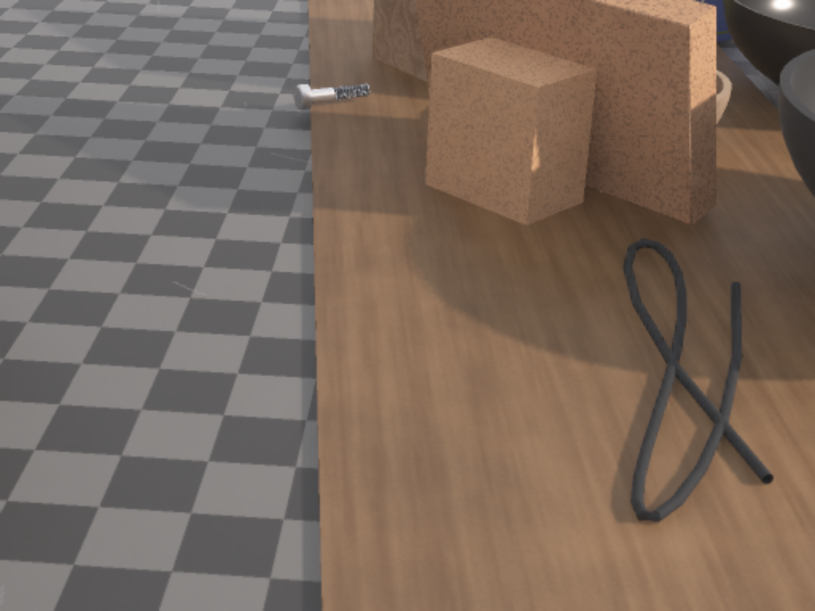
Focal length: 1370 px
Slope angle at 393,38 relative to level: 90 deg
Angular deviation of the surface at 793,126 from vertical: 10 deg
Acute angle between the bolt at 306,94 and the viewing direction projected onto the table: 64 deg
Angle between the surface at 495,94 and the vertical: 0 deg
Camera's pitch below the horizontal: 27 deg
